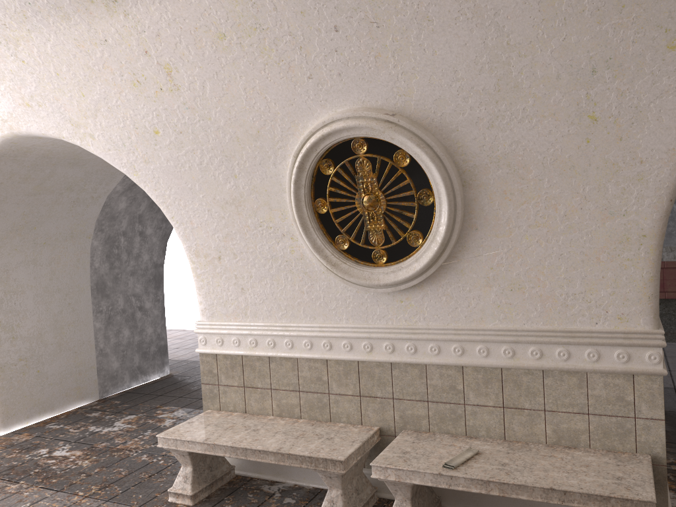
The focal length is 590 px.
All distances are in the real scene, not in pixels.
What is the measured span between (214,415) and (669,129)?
3665 millimetres

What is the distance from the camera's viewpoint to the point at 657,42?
9.37 feet

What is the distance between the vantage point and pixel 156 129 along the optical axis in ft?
14.0

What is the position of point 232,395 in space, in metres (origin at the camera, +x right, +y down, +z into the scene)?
(-0.85, 1.14, 4.67)

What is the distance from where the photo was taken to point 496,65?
3.18 metres

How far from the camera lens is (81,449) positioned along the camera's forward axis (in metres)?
5.47

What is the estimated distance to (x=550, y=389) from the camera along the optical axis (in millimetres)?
3606

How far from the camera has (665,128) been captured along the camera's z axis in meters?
3.04

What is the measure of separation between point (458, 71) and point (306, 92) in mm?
957

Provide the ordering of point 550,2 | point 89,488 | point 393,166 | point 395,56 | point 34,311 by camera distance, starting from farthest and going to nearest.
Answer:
point 34,311 → point 89,488 → point 393,166 → point 395,56 → point 550,2

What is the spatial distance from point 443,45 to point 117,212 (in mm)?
5217

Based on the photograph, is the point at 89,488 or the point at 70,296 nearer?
the point at 89,488

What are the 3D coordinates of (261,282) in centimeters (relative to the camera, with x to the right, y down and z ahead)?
(-58, 22, 445)

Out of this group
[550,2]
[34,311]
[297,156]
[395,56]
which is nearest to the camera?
[550,2]

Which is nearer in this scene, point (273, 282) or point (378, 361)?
point (378, 361)

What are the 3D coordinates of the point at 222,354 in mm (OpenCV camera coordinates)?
(-920, 804, 4675)

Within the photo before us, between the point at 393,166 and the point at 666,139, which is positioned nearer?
the point at 666,139

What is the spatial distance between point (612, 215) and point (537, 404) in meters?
1.24

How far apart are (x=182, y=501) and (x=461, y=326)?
7.78ft

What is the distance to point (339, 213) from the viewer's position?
14.2ft

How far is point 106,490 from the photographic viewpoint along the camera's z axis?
454cm

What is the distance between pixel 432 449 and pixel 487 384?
543 mm

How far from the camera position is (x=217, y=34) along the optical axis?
11.8 feet
